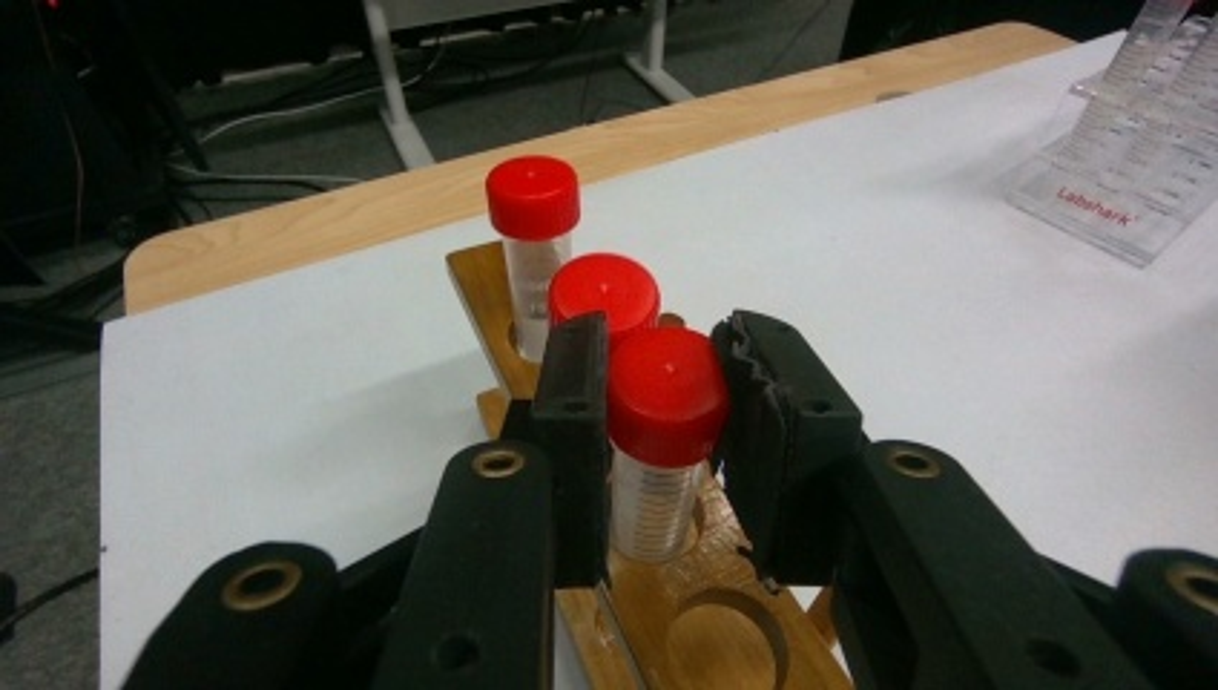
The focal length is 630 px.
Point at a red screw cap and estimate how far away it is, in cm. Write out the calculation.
Location: (601, 280)
Edges: (555, 275), (657, 321)
Span in pixels = √((657 − 555)² + (321 − 275)²) = 112 px
Physical span ≈ 1.8 cm
Depth = focal length × physical span ÷ span in pixels = 630 × 1.8 ÷ 112 = 10.1 cm
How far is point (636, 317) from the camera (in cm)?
9.8
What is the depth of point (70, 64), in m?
1.07
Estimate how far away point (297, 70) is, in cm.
184.7
